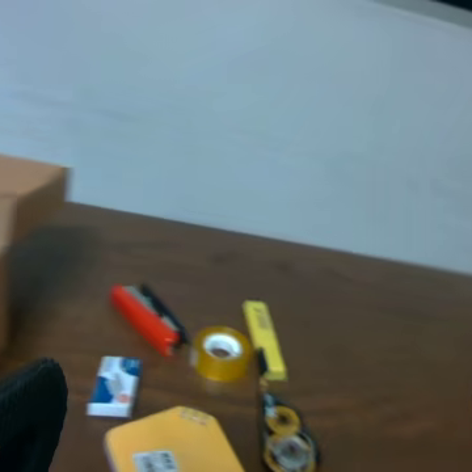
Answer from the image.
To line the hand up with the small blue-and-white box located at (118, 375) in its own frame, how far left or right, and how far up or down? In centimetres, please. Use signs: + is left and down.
+12.3, +18.2
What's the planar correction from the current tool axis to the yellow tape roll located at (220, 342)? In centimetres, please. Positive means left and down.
+4.5, +20.0
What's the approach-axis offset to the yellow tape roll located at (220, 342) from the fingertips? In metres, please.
0.265
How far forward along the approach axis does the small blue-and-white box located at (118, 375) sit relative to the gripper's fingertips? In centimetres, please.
19.9
